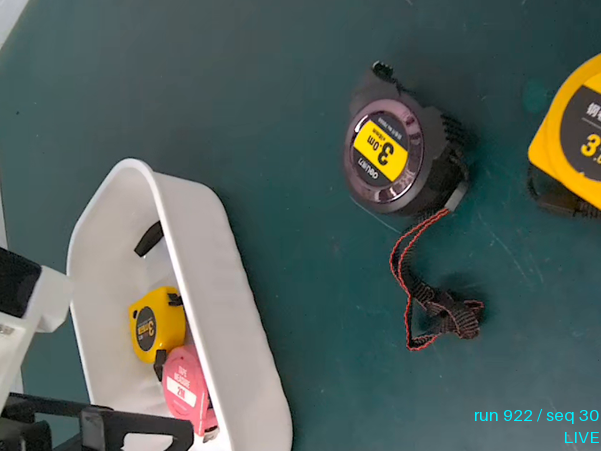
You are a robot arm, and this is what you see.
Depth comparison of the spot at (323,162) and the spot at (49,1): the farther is the spot at (49,1).
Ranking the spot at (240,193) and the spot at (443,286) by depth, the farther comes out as the spot at (240,193).
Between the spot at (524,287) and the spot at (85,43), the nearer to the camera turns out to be the spot at (524,287).
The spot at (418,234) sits 254 millimetres from the camera.
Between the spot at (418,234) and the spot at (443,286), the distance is 31 millimetres.
